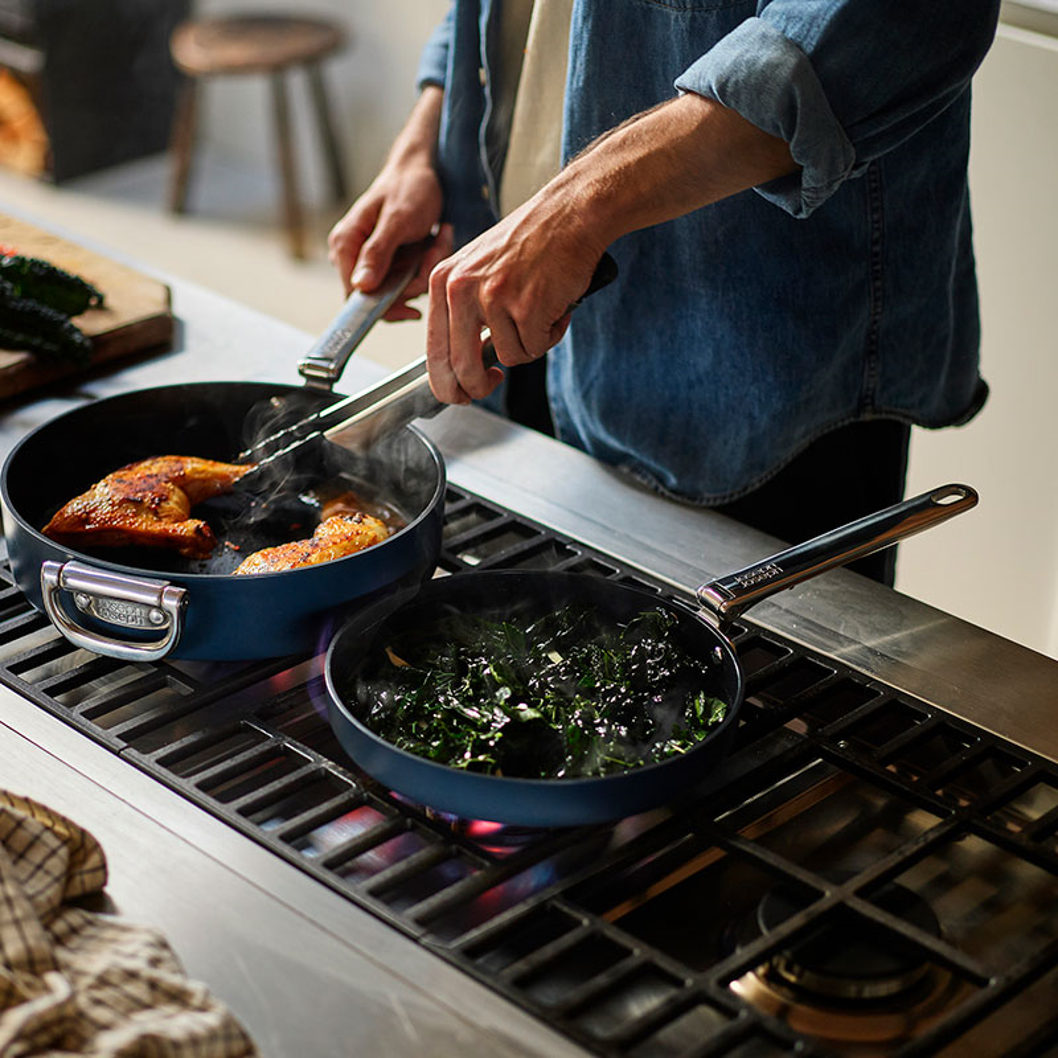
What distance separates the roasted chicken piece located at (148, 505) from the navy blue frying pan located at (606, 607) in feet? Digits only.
1.0
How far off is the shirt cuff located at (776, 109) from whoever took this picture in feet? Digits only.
4.4
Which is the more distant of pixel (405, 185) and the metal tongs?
pixel (405, 185)
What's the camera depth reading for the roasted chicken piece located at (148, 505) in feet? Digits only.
4.6
